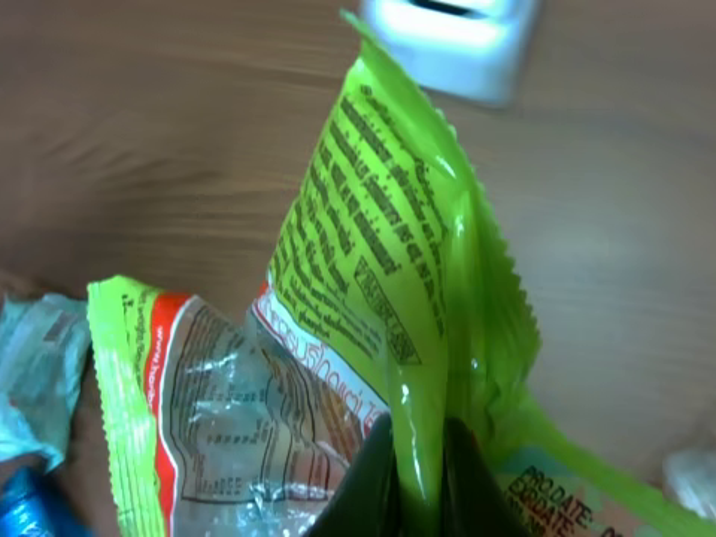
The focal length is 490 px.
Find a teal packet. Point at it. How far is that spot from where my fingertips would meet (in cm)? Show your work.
Where the fingertips would meet: at (418, 444), depth ≈ 9.5 cm
Teal packet: at (17, 427), depth ≈ 33.1 cm
Ahead = object depth − fingertip depth = 33.1 − 9.5 = 23.6 cm
Right of the fingertips ≈ -27.8 cm
Down from the fingertips ≈ 7.7 cm
Distance = √(ahead² + right² + down²) = √(23.6² + (-27.8)² + 7.7²) = 37.3 cm
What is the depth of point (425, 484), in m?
0.074
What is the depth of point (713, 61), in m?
0.330
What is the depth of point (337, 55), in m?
0.379
